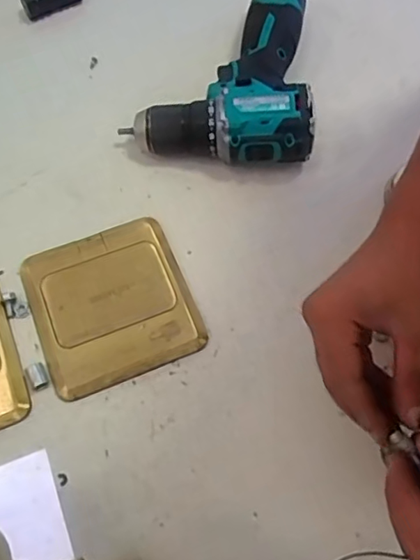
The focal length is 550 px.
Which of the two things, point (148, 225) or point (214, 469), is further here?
point (148, 225)

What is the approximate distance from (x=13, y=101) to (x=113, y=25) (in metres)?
0.13

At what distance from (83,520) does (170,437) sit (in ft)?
0.25

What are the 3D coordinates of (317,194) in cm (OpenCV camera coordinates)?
(9.3, -7.5, 47.9)

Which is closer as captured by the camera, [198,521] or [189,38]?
[198,521]

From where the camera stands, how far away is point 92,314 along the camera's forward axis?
418 millimetres

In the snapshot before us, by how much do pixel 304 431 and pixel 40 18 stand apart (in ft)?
1.52

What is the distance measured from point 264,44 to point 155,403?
1.064 feet

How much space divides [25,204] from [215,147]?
0.17m

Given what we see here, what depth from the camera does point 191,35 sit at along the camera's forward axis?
1.830 ft

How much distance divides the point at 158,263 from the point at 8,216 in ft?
0.44

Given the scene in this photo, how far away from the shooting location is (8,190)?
46.4 centimetres

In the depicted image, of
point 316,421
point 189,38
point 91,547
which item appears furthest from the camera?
point 189,38

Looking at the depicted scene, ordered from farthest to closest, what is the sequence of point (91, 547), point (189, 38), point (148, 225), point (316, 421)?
point (189, 38), point (148, 225), point (316, 421), point (91, 547)

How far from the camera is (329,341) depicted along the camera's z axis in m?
0.34

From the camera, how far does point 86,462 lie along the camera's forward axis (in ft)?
1.27

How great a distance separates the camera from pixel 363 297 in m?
0.33

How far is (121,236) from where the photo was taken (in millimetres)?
447

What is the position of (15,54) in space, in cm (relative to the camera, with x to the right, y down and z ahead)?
(-19.4, -22.6, 52.6)

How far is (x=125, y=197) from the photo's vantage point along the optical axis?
468 millimetres

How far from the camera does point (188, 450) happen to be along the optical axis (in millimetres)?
395

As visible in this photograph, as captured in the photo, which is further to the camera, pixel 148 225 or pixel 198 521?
pixel 148 225

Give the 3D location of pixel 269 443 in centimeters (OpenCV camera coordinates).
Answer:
(4.1, 11.3, 40.1)
